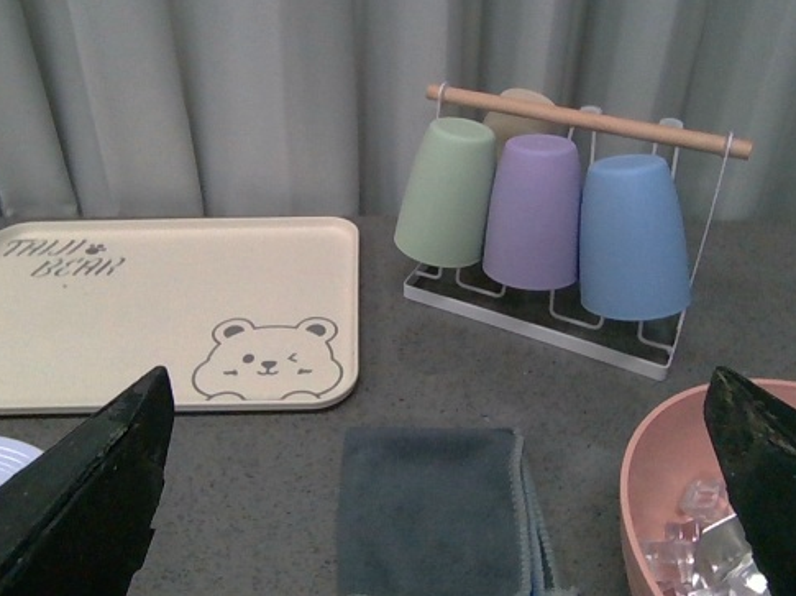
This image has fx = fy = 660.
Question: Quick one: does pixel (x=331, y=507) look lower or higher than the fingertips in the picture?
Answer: Lower.

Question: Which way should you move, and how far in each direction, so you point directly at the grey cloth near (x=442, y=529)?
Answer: 1.3 inches to the right, 10.7 inches down.

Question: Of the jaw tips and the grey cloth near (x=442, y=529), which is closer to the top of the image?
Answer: The jaw tips.

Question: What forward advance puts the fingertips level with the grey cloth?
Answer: Approx. 6.7 inches.

